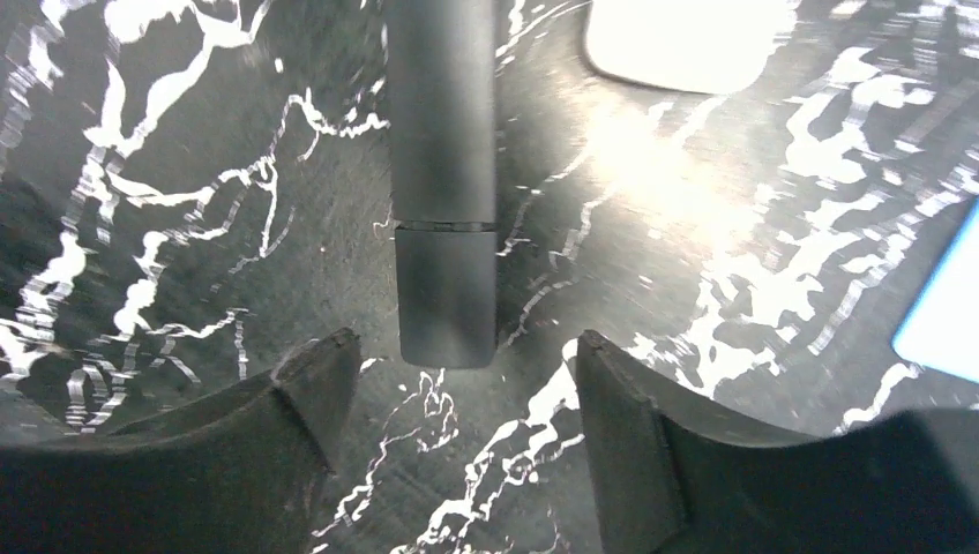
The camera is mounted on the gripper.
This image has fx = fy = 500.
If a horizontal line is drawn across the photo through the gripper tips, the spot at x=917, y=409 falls below it.
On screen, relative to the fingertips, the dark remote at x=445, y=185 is higher.
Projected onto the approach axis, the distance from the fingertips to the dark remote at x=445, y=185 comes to 60 millimeters.
